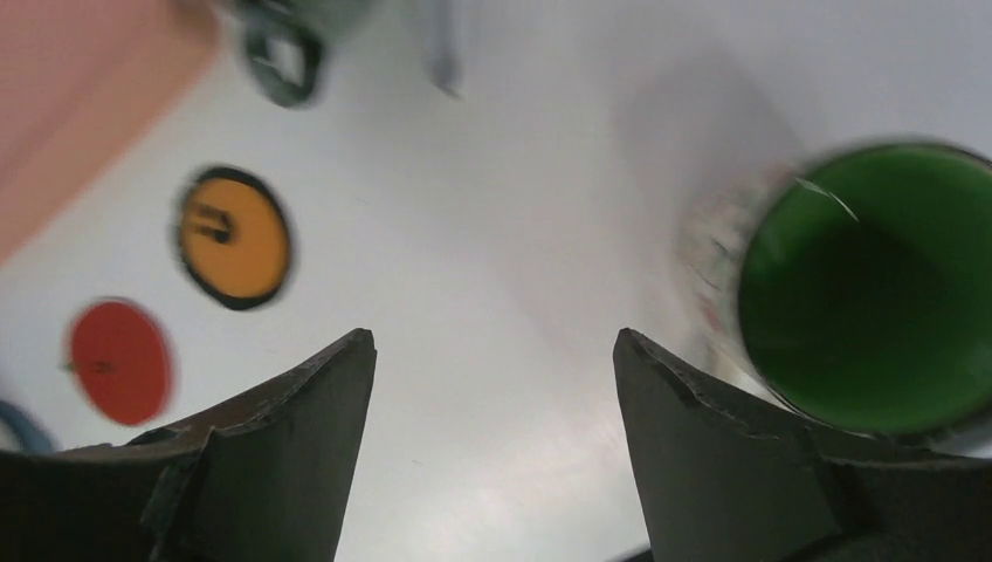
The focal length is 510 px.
the green-lined mug located at [835, 252] distance from lens - 10.3in
required lateral move for the green-lined mug located at [835, 252] - right
